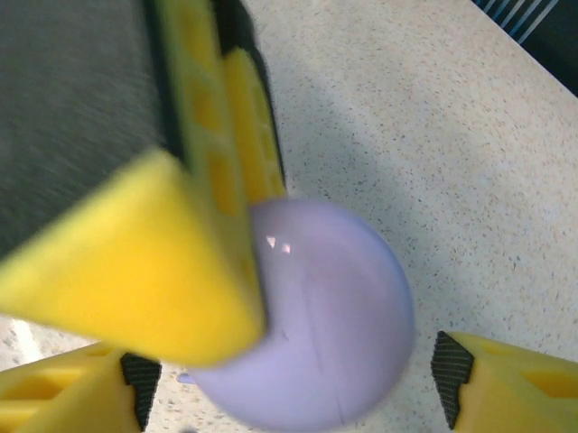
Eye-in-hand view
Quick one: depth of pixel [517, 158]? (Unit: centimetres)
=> 40.2 cm
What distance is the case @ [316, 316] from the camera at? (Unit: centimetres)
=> 6.3 cm
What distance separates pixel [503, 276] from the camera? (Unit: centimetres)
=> 33.4 cm
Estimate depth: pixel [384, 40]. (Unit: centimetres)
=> 45.8 cm
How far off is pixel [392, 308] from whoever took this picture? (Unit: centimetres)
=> 6.7 cm
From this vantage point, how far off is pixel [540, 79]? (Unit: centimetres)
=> 46.8 cm
